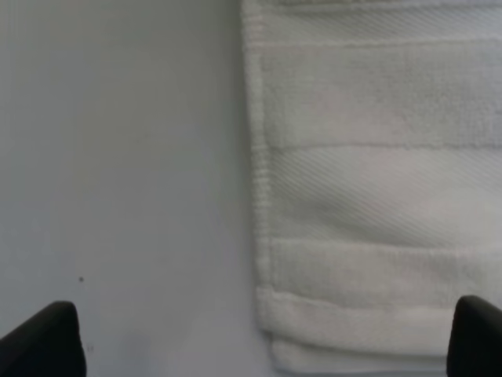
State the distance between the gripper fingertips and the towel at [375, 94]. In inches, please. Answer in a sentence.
I estimate 2.8 inches.
